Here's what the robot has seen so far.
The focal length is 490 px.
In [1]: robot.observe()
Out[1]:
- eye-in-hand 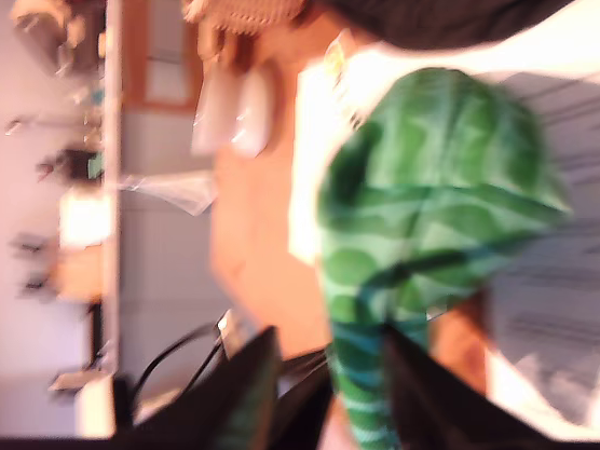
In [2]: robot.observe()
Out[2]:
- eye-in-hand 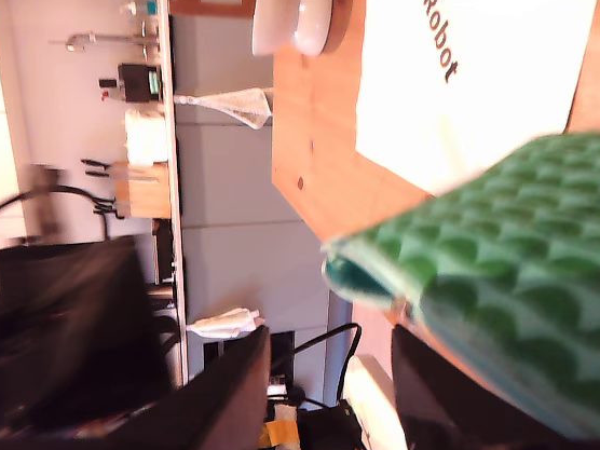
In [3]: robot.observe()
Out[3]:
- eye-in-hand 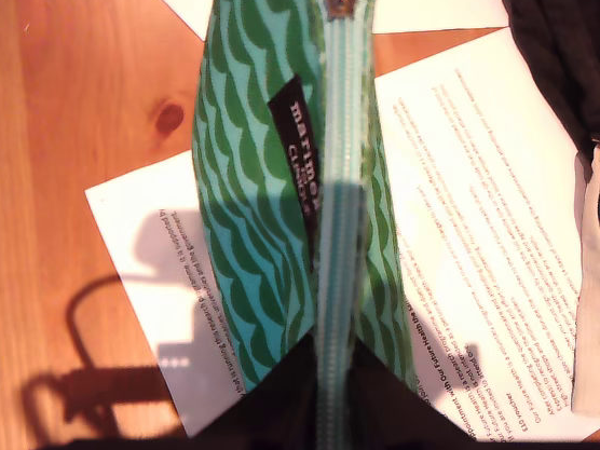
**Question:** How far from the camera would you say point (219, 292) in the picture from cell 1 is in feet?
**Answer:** 7.3

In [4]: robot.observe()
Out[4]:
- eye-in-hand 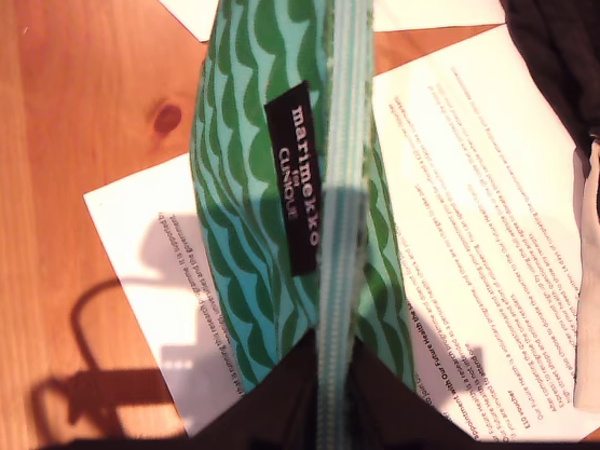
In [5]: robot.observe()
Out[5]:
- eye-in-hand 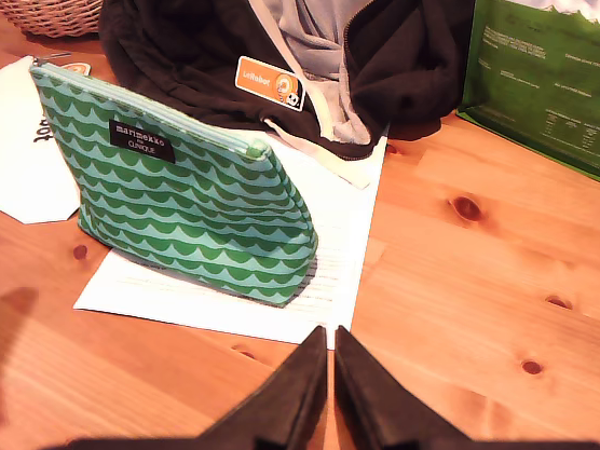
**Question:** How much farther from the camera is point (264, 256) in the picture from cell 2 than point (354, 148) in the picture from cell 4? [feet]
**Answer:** 7.2

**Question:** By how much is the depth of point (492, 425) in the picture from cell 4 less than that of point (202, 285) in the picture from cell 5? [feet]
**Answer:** 0.5

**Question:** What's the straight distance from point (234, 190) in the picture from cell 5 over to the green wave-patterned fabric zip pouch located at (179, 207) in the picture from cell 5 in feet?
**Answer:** 0.2

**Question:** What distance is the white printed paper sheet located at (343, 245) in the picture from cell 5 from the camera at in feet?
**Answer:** 1.3

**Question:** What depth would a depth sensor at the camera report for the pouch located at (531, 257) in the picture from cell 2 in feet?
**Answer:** 0.5

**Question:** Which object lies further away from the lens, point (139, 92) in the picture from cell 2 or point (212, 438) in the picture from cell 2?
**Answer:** point (139, 92) in the picture from cell 2

